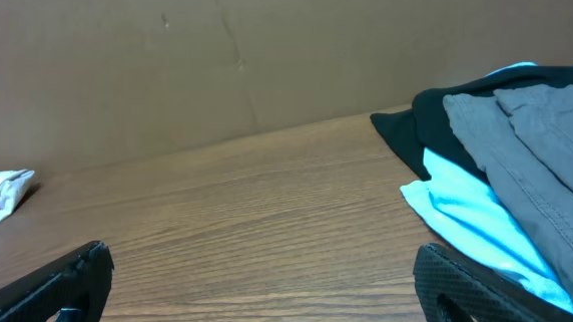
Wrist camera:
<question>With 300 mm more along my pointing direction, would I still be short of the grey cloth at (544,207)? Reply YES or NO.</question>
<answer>NO.</answer>
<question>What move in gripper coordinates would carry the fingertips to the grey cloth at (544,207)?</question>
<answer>Right: 233 mm; down: 89 mm; forward: 150 mm.</answer>
